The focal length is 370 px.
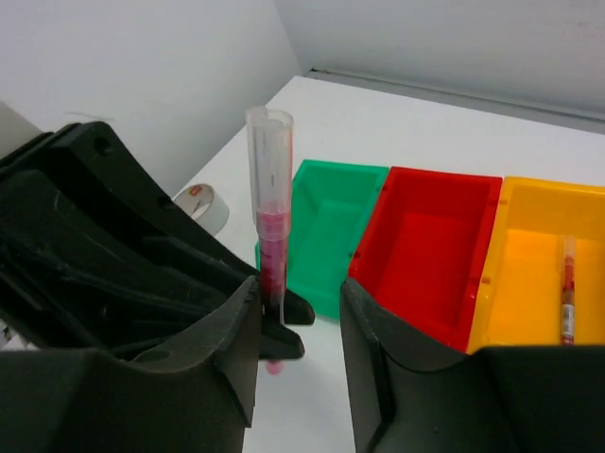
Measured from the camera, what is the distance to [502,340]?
1.151ft

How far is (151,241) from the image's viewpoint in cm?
15.2

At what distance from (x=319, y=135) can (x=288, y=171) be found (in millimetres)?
547

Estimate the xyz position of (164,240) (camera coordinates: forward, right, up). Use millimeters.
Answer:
(153, -59, -4)

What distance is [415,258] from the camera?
0.436 meters

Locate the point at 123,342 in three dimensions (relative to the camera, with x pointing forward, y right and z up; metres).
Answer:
(0.146, -0.073, -0.045)

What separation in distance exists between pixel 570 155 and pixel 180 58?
64.6cm

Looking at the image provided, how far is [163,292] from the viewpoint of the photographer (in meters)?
0.139

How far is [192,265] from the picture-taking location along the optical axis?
0.515 ft

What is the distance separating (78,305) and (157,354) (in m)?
0.080

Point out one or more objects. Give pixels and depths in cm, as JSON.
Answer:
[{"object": "green bin", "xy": [331, 174], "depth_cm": 48.3}, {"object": "yellow bin", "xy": [553, 189], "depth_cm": 34.8}, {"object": "red bin", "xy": [444, 180], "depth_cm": 40.2}]

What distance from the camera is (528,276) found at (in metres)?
0.379

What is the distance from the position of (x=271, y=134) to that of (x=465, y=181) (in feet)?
1.113

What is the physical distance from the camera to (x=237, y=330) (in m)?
0.093

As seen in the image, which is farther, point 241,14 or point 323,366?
point 241,14

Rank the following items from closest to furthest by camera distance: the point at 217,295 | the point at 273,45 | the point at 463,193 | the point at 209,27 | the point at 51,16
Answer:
the point at 217,295 → the point at 463,193 → the point at 51,16 → the point at 209,27 → the point at 273,45

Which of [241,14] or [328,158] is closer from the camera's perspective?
[328,158]

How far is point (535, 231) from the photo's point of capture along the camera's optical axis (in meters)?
0.401
